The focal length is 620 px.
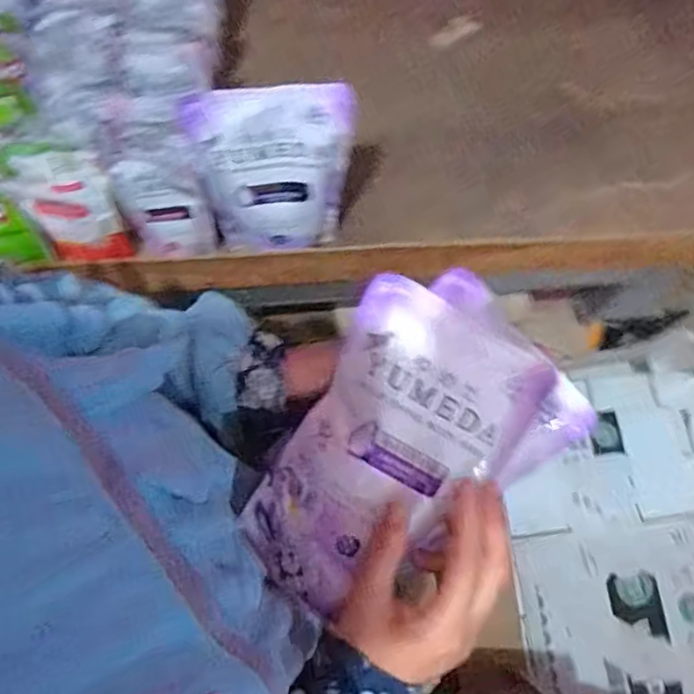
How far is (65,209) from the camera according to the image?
0.557m

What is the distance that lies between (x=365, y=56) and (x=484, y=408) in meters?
0.541

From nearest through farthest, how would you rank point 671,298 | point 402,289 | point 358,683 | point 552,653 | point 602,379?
point 358,683 < point 402,289 < point 671,298 < point 552,653 < point 602,379

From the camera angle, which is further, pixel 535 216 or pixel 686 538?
pixel 686 538

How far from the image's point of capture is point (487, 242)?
640 millimetres

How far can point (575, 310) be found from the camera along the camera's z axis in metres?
1.097

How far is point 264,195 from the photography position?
1.846ft

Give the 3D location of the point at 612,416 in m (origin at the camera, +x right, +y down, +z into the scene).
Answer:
(0.600, 0.158, 1.402)

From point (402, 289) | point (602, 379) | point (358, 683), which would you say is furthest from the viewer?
point (602, 379)

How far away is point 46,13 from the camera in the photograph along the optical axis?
0.579 metres

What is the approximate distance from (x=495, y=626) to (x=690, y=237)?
923mm

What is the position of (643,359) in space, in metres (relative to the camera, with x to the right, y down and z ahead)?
(0.676, 0.029, 1.417)

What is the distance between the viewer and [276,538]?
15.44 inches

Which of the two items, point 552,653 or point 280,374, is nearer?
point 280,374

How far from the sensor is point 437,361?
1.239 ft

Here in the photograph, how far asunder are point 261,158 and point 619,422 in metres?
1.152

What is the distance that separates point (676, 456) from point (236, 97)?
4.249 ft

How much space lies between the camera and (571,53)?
762 mm

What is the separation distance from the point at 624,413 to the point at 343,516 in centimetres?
119.8

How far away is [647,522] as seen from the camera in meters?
1.339

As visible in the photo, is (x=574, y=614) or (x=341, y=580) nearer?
(x=341, y=580)

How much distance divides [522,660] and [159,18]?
1.262 meters

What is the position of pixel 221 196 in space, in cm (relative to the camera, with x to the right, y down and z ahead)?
(-11.3, -13.6, 56.2)
